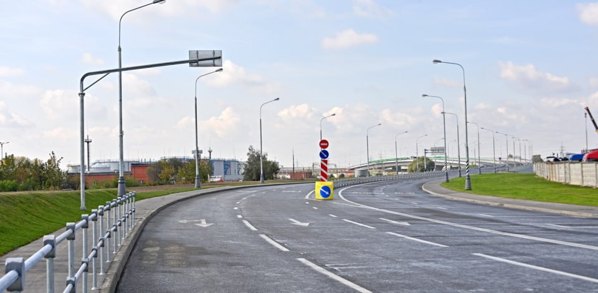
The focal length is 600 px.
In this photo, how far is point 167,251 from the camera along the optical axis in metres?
13.1

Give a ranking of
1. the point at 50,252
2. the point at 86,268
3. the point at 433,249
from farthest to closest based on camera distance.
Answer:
1. the point at 433,249
2. the point at 86,268
3. the point at 50,252

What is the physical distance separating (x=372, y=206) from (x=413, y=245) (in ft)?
51.3

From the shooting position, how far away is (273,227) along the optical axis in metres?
18.6

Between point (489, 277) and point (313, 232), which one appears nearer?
point (489, 277)

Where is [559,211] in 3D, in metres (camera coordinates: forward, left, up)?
(24.55, -10.58, -2.62)

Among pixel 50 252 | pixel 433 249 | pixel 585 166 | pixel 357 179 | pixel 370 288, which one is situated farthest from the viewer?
pixel 357 179

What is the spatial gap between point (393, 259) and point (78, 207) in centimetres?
1533

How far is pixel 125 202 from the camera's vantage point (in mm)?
14789

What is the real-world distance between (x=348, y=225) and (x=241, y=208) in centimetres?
1002

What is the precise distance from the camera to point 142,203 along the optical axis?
30031 mm

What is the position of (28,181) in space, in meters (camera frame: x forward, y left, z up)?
(38.44, 17.24, -2.20)

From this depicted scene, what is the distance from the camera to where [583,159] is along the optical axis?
64.0 m

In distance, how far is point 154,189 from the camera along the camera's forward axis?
4844 cm

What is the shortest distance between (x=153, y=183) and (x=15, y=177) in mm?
18917

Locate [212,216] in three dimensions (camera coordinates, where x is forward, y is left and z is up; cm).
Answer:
(2342, 335, -270)

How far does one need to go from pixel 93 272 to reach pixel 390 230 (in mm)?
10681

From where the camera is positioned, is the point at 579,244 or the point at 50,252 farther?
the point at 579,244

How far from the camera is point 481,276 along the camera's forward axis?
936cm

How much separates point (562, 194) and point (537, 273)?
1211 inches

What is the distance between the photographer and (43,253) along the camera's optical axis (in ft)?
14.1

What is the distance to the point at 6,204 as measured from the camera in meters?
17.3

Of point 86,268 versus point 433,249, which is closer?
point 86,268
